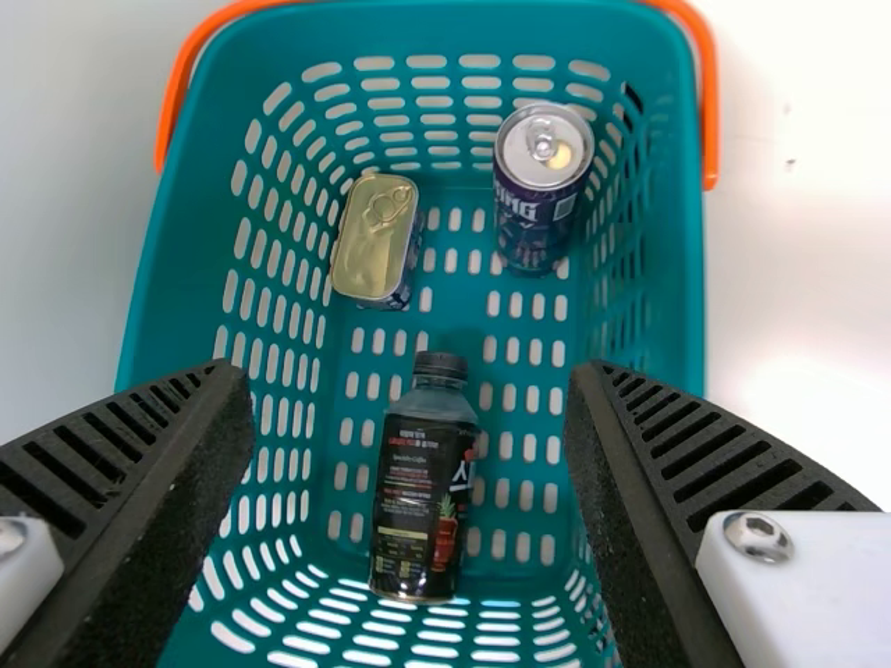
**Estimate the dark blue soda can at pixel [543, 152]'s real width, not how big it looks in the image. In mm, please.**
50 mm

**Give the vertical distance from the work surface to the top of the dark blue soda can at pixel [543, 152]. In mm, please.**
18 mm

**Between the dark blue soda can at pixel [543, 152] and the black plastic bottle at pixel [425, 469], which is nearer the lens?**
the dark blue soda can

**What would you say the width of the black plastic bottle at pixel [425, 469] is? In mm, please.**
63 mm

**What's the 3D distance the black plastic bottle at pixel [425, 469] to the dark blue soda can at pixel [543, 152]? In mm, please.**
208 mm

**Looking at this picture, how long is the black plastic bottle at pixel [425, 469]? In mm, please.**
160 mm

